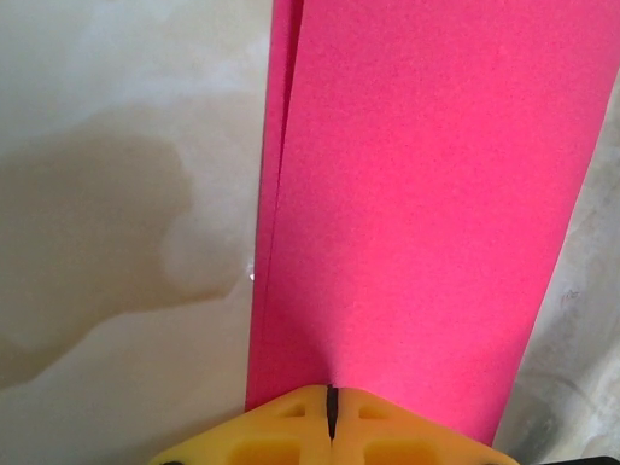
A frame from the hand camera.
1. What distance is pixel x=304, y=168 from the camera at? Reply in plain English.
The image puts pixel x=304, y=168 at a depth of 7.3 centimetres.
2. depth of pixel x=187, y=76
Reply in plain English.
The depth of pixel x=187, y=76 is 5.8 centimetres.
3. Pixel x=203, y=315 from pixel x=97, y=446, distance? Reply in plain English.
A straight line from pixel x=203, y=315 to pixel x=97, y=446 would be 2.3 centimetres long.
